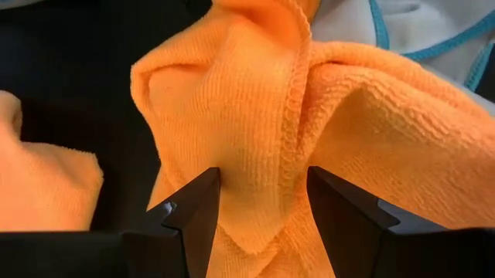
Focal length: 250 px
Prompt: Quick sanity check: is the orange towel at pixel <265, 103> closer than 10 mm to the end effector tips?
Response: no

